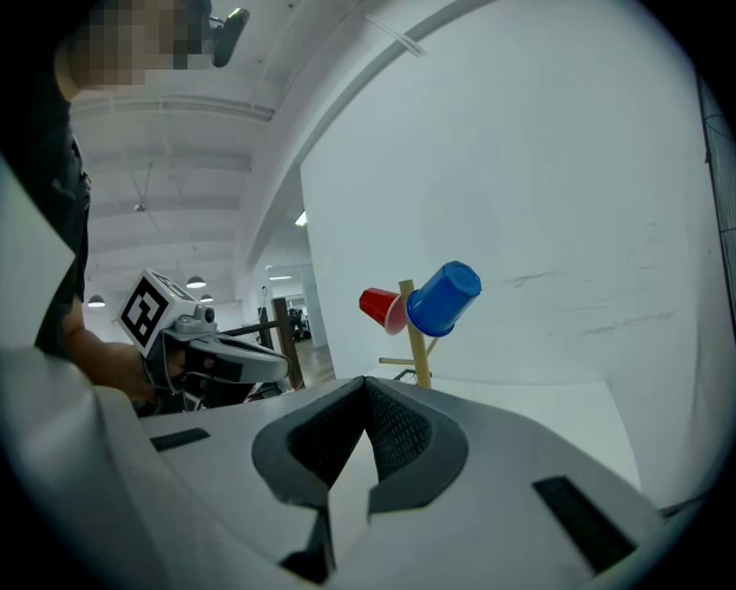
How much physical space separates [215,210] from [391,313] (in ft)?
15.319

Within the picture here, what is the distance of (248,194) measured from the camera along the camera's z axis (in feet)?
8.026

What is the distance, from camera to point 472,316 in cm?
46.7

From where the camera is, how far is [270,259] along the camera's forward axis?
432.1 cm

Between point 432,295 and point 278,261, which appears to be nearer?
point 432,295

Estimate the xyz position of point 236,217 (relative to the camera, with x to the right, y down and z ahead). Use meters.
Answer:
(-3.137, -1.839, 3.484)

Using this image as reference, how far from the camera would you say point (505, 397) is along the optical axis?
1.167 ft

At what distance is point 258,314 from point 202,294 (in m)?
2.932

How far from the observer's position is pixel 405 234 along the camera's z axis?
0.593 metres

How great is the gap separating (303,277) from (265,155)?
3401 mm

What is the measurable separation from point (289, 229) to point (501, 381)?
14.179ft

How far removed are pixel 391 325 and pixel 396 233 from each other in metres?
0.436

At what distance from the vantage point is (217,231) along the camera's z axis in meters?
3.683

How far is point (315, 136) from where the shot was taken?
0.878 meters

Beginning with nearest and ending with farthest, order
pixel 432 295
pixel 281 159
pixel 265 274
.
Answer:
pixel 432 295
pixel 281 159
pixel 265 274

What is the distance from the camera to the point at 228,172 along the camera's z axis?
228.4 cm

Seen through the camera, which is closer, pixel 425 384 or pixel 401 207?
pixel 425 384

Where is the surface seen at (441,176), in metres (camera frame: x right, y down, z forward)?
(0.226, -0.363, 0.462)

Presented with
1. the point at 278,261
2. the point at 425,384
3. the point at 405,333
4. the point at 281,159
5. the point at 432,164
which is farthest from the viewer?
the point at 278,261

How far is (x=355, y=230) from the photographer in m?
0.772

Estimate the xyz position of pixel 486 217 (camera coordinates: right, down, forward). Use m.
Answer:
(0.315, -0.205, 0.401)

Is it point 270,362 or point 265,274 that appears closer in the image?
point 270,362

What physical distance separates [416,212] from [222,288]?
5873 mm
